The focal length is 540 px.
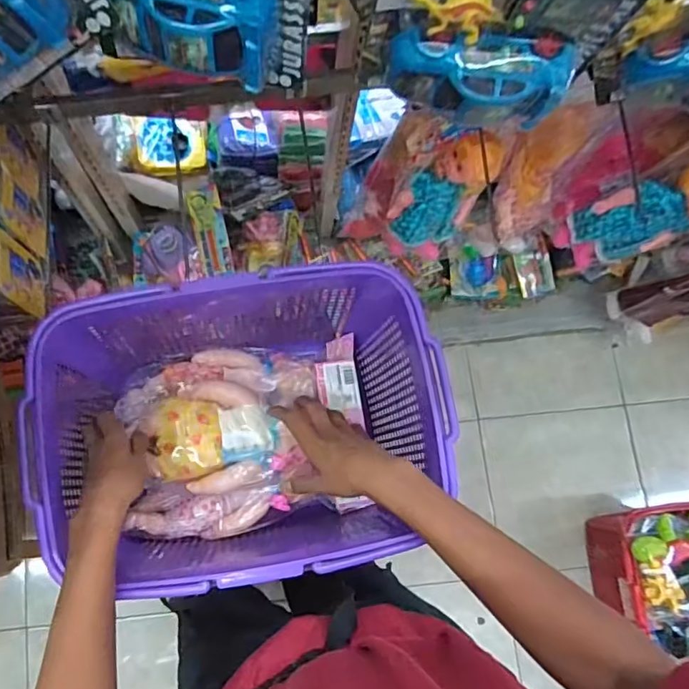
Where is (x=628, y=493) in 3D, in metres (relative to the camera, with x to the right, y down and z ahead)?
(0.743, 0.411, 1.520)

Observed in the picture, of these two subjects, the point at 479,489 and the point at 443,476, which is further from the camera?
the point at 479,489

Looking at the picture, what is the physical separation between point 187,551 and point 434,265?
0.929 m

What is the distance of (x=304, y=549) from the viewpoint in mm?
633

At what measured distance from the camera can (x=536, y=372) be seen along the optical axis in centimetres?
162.5

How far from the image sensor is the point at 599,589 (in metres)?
1.360

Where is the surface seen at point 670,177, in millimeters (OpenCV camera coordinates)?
(506, -257, 956)

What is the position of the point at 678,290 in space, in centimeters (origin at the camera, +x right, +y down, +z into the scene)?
(63.4, -9.3, 115.1)

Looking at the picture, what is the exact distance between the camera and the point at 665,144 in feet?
3.093

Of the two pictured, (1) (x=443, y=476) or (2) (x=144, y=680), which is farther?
(2) (x=144, y=680)

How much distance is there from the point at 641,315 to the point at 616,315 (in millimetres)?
55

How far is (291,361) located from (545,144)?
54.0 cm

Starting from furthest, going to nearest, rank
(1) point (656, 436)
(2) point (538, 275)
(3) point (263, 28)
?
(1) point (656, 436)
(2) point (538, 275)
(3) point (263, 28)

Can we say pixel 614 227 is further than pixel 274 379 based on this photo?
Yes

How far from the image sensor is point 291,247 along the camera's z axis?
46.72 inches

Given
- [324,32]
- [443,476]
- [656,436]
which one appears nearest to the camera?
[443,476]

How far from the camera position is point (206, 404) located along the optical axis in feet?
1.937

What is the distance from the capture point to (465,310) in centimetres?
149.3

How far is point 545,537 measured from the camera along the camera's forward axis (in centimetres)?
142.7

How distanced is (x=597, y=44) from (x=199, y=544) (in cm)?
63.5

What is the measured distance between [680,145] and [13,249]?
0.998 m

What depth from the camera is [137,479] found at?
1.620ft

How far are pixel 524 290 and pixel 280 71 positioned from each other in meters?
0.977
